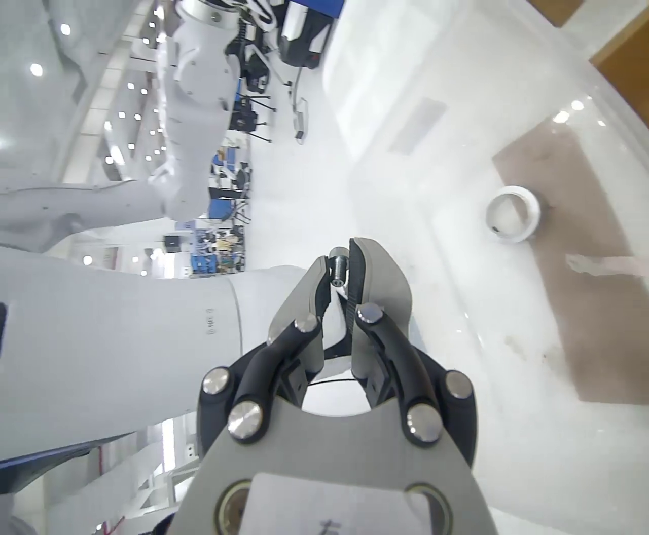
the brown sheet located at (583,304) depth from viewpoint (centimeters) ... 17.4
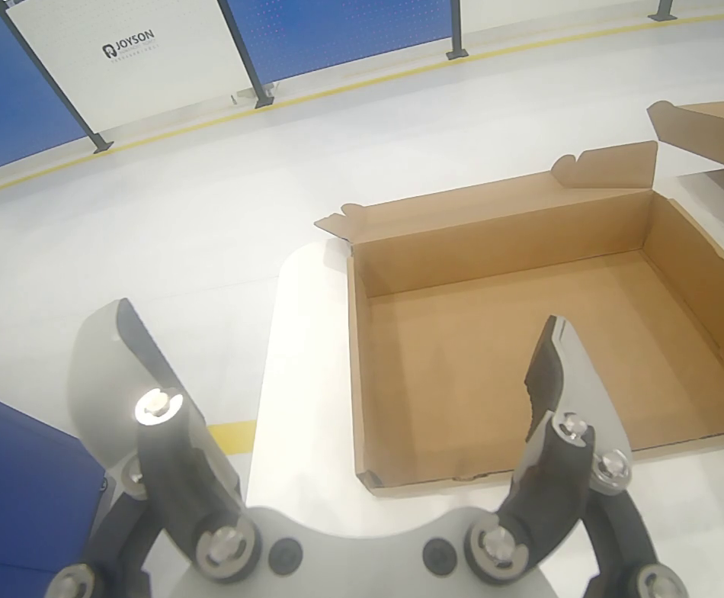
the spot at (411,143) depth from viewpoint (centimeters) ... 200.8
